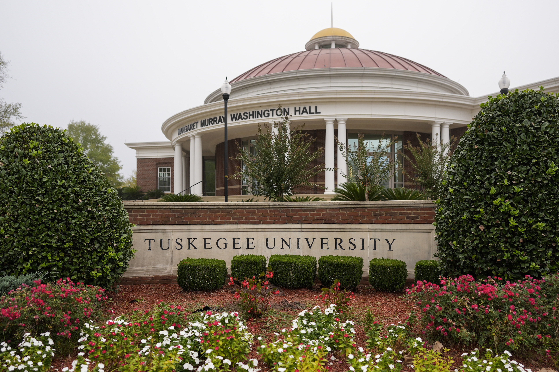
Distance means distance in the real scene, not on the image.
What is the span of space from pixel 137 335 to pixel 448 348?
3.42 metres

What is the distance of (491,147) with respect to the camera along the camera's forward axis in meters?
5.16

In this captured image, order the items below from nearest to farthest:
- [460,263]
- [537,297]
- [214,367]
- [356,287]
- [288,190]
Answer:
[214,367]
[537,297]
[460,263]
[356,287]
[288,190]

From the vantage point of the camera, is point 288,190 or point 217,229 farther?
point 288,190

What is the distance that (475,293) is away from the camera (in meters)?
4.12

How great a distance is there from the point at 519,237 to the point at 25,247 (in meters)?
6.90

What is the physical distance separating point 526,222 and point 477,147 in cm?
123

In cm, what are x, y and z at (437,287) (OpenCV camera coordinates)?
(188, 120, 434)

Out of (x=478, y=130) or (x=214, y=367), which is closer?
(x=214, y=367)

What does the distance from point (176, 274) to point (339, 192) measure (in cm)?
411

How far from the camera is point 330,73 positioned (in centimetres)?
2256

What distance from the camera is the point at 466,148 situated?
5.47m

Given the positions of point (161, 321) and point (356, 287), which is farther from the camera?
point (356, 287)

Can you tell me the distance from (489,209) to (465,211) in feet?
0.97

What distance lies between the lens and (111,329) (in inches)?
161

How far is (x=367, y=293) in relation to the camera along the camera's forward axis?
6602 millimetres

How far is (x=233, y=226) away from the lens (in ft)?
24.4

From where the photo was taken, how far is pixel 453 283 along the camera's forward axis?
4.38 metres

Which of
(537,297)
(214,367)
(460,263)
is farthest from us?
(460,263)

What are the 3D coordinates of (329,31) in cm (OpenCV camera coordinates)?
(444, -1359, 3203)

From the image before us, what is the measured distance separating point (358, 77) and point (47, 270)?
20.9 meters

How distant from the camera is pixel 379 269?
6.44m

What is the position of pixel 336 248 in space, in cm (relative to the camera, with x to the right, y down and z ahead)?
(115, 125, 732)
